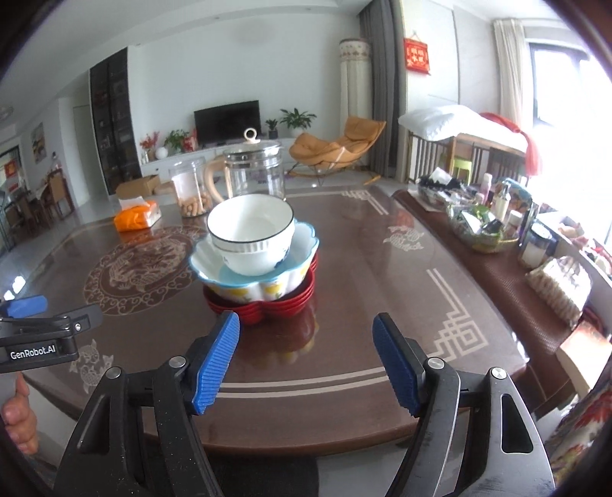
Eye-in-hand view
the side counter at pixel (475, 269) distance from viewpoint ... 48.1 centimetres
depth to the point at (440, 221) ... 67.7 centimetres
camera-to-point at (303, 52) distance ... 215.9 centimetres
